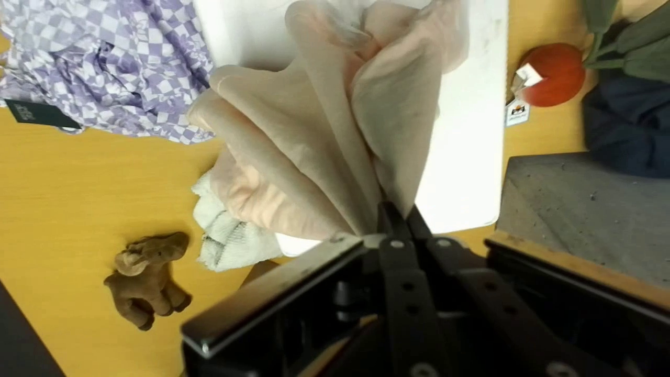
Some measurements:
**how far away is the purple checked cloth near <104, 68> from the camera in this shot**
480mm

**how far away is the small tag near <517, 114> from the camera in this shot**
546mm

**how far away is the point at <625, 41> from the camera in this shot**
453mm

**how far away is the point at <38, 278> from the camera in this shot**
718mm

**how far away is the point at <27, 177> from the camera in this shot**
603mm

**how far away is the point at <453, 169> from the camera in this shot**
417mm

